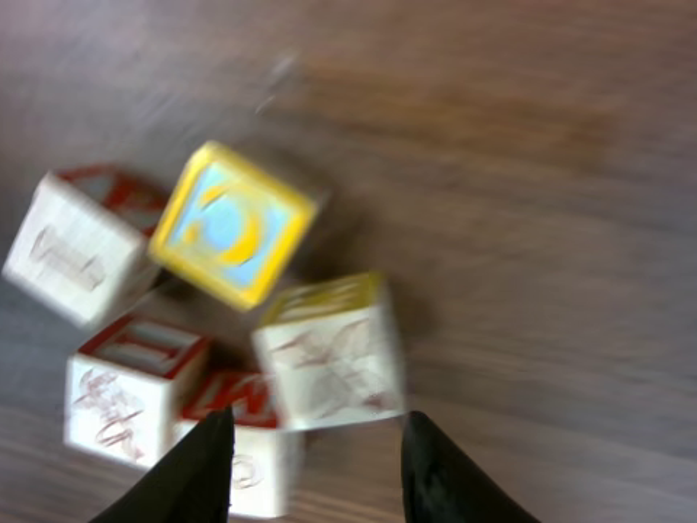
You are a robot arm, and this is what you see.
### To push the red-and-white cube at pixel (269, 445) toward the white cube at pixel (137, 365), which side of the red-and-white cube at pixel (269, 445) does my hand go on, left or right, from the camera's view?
right

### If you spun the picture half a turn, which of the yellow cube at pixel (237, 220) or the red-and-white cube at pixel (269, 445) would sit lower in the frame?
the yellow cube

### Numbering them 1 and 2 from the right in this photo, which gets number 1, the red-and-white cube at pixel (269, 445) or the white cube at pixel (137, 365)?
the red-and-white cube

